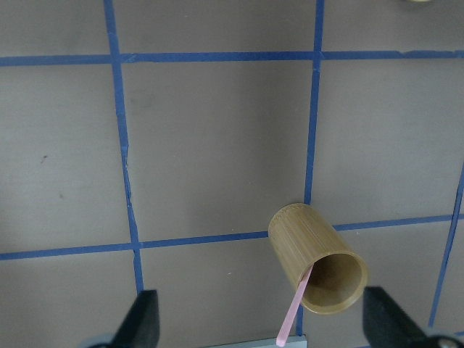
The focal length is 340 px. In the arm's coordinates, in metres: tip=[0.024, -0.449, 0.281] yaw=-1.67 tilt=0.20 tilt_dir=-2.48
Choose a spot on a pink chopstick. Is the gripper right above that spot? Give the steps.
Pink chopstick: pixel (283, 336)
Going straight down, the gripper lands at: (211, 163)
Offset right in the image: about 0.039 m
Offset up in the image: about -0.104 m
Image right, in the arm's axes = (cos(yaw), sin(yaw)) = (cos(-1.67), sin(-1.67)) = (-0.099, -0.995)
Image up, in the arm's axes = (-sin(yaw), cos(yaw)) = (0.995, -0.099)
Move = offset right * image right + offset up * image up = 0.039 * (-0.099, -0.995) + (-0.104) * (0.995, -0.099) = (-0.107, -0.029) m
New position = tip + move = (0.024, -0.449) + (-0.107, -0.029) = (-0.083, -0.478) m
Length of the move = sqrt((-0.107)^2 + (-0.029)^2) = 0.111 m
Lined up (within 0.02 m)? 0.111 >= 0.02, so no
